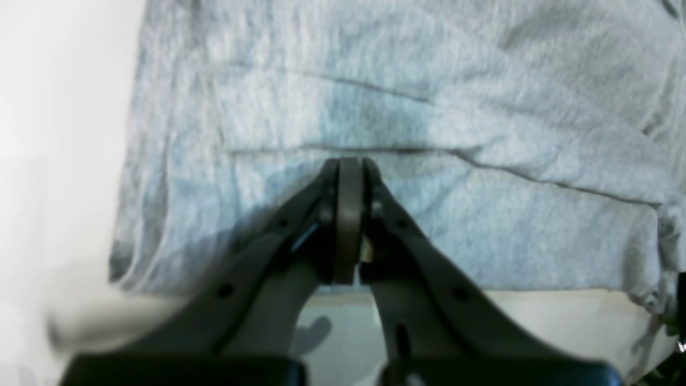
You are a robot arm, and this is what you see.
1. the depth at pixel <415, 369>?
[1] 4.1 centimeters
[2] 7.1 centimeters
1
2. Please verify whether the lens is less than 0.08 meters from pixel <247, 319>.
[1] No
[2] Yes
2
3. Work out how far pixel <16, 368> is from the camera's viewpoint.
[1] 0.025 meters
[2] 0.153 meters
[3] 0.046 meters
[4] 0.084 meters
4
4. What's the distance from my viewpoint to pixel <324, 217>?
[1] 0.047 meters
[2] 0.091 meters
2
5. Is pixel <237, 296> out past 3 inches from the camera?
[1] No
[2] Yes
1
